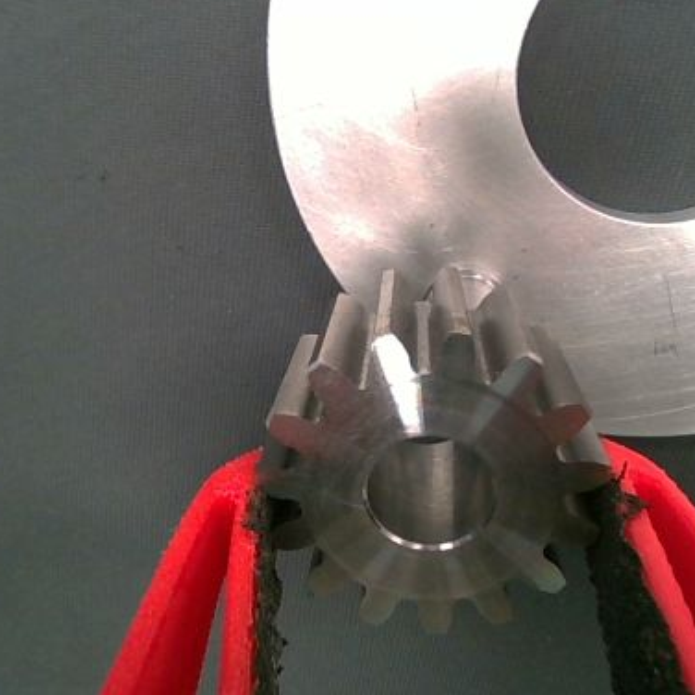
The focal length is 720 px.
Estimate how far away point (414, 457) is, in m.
0.087
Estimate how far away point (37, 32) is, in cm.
13.3
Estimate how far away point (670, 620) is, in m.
0.066
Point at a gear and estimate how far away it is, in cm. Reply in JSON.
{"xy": [435, 450], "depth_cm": 8.7}
